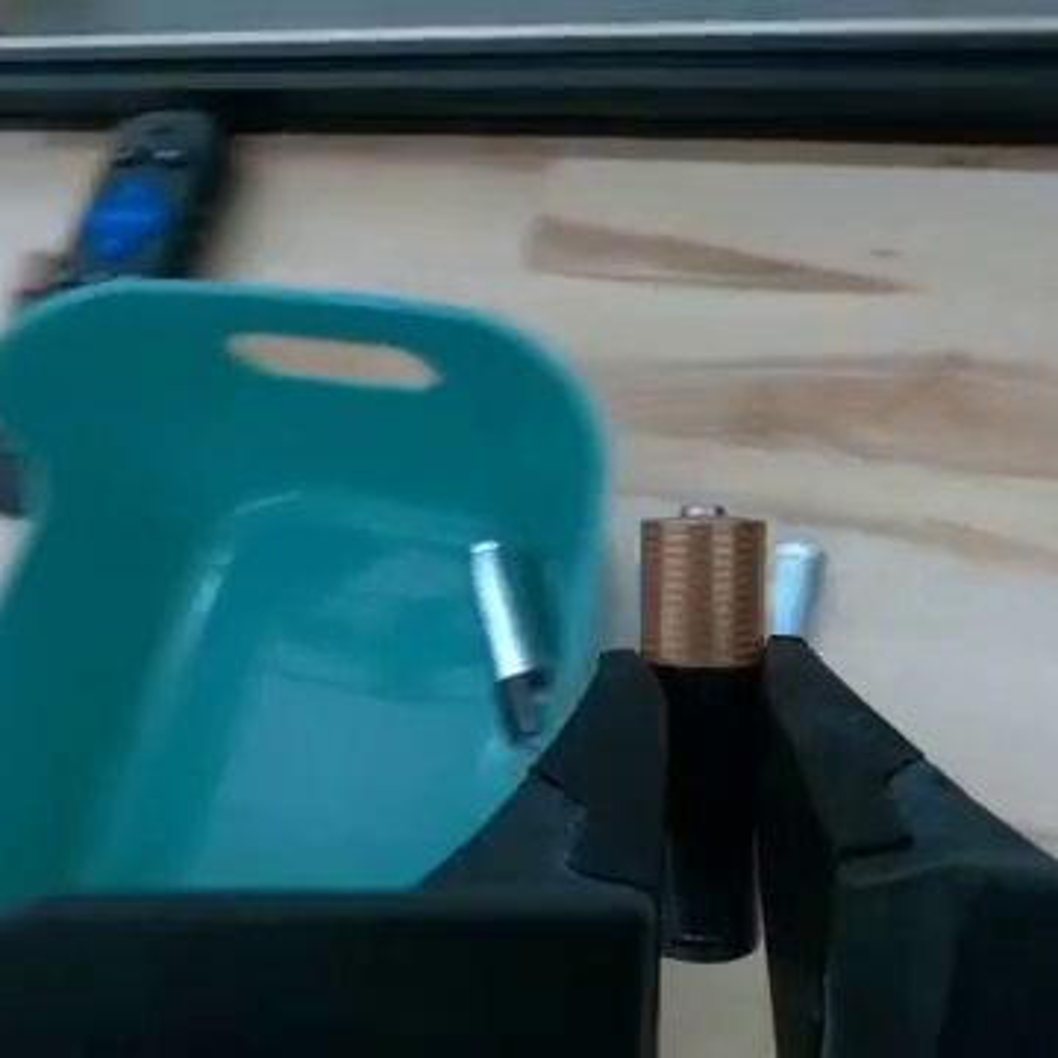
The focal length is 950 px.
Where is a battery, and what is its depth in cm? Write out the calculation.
Position in the image: (700, 598)
Opposite edges: (703, 506), (703, 959)
Size in pixels = 959 − 506 = 453 px
Physical size ≈ 4.4 cm
Depth = focal length × physical size / size in pixels = 950 × 4.4 / 453 = 9.2 cm
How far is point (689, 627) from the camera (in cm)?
9.8
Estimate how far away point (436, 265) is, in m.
0.278
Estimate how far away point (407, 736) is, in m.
0.228
